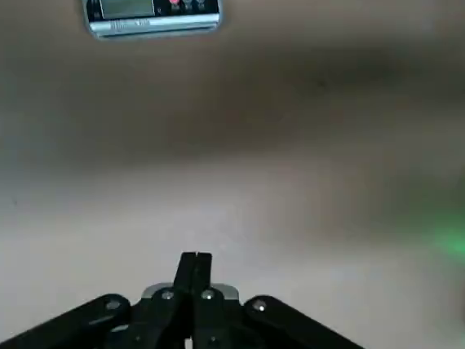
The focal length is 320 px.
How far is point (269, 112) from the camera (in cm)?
40.4
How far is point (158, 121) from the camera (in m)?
0.375
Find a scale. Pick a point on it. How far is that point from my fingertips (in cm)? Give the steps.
Where the fingertips would meet: at (197, 269), depth ~ 15.6 cm
Scale: at (128, 1), depth ~ 33.3 cm
Forward = object depth - fingertip depth = 33.3 - 15.6 = 17.7 cm
Right of the fingertips ~ -8.3 cm
Down from the fingertips ~ -22.6 cm
Straight-line distance = sqrt(forward**2 + right**2 + down**2) = sqrt(17.7**2 + (-8.3)**2 + (-22.6)**2) = 29.9 cm
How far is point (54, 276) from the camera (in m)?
0.370
